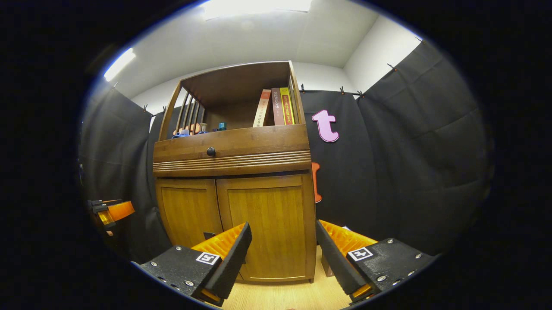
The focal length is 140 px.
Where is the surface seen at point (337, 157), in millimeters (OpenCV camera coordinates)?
(418, -7, 901)

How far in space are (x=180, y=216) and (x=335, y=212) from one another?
90.7cm

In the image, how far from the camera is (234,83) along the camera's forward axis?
2.131 feet

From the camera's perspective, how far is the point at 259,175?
1.237ft

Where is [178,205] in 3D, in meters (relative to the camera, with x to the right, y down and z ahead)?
(-0.335, 0.182, 0.357)

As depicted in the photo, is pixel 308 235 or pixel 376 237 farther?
pixel 376 237

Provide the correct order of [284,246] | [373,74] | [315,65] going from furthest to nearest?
[315,65] > [373,74] > [284,246]

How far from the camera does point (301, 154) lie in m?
0.38

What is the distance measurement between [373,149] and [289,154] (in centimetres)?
89.6

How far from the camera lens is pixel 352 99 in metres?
1.00

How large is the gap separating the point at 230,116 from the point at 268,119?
1.191ft

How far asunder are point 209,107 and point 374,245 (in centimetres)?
108.3

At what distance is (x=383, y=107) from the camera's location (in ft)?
2.46

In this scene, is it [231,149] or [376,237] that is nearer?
[231,149]

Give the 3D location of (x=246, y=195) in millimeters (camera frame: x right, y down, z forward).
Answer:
(-87, 118, 368)

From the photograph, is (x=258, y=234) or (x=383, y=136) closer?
(x=258, y=234)

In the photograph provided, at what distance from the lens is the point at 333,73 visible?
1640 millimetres

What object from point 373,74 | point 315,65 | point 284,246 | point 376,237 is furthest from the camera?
point 315,65

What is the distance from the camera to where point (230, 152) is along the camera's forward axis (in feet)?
1.23

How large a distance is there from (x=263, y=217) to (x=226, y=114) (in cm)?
76.9

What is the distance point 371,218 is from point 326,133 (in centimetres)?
82.9

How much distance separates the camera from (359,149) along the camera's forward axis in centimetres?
90.1

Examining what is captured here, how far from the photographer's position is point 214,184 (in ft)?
1.21
